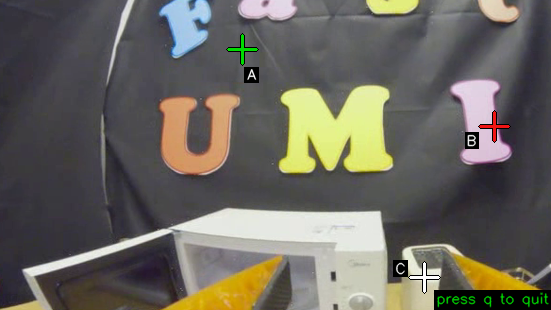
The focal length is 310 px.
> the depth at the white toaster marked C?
0.465 m
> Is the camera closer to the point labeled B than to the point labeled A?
yes
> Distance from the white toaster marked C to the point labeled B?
0.616 m
